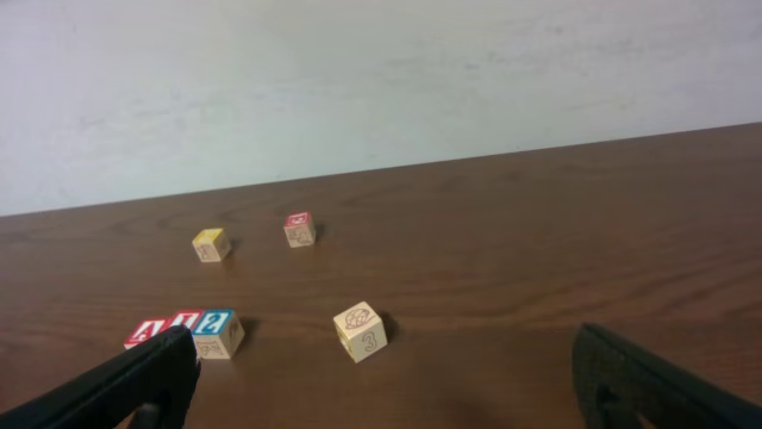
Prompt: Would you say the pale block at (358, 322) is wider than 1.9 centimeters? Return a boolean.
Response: True

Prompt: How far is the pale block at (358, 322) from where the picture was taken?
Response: 303 millimeters

